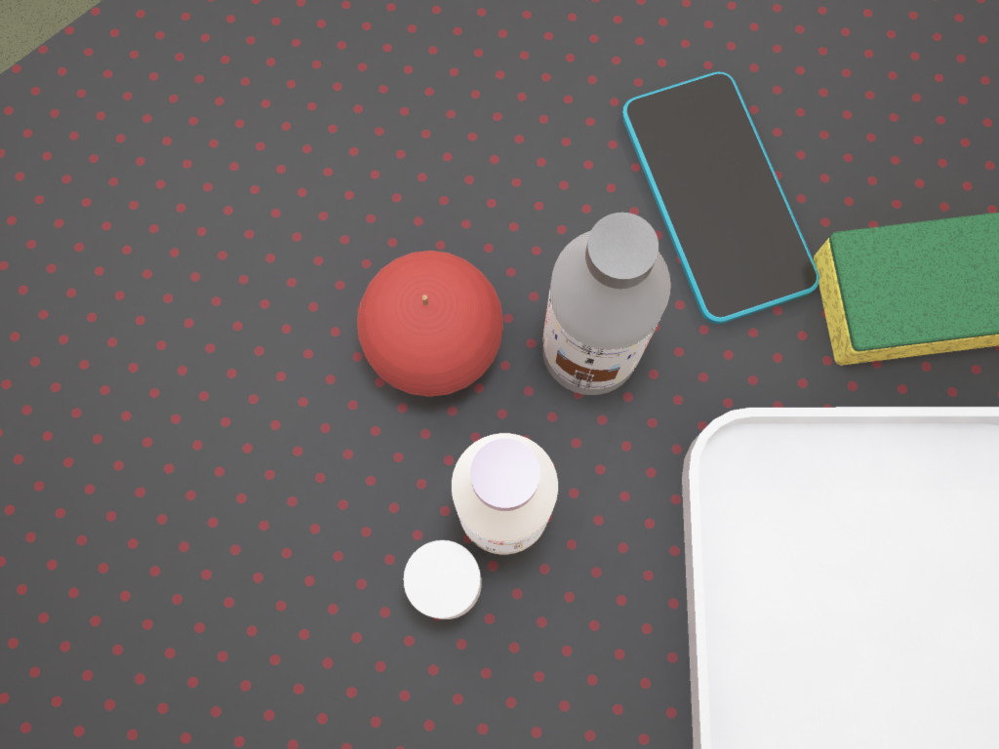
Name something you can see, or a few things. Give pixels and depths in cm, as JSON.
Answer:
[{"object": "cylinder", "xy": [442, 579], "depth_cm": 53.0}, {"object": "phone", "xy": [719, 198], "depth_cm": 61.6}]

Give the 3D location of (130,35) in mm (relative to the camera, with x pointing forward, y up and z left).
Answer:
(651, 210, 228)

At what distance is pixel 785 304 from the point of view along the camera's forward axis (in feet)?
1.999

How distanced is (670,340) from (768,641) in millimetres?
173

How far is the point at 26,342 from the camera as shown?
1.981 feet

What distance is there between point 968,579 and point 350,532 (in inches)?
13.22

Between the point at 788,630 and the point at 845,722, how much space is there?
0.054 m

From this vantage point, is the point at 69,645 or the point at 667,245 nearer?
the point at 69,645

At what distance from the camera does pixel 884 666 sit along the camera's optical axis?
0.558m

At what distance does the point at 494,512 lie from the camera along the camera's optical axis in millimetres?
467

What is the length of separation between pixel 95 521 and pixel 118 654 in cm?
7.4

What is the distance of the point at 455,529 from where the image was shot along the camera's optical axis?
578mm

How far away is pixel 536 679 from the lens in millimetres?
559

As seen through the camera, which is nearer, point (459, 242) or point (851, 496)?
point (851, 496)

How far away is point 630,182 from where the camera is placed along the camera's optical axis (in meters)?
0.628

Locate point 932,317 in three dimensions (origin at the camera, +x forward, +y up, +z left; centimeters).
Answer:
(56.9, 3.1, -23.4)

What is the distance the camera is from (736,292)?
60.3 centimetres
